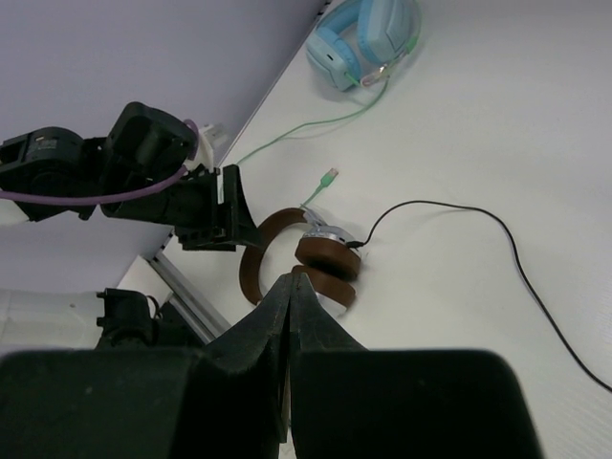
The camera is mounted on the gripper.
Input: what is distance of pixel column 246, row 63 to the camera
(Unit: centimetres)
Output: 80.9 cm.
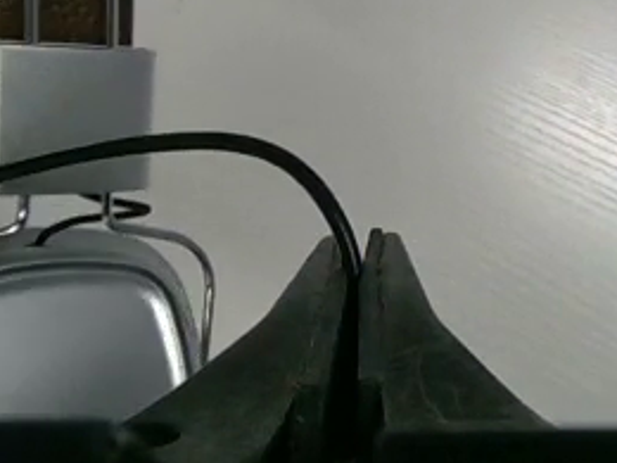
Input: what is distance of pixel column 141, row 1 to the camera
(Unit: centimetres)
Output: 45.9 cm.
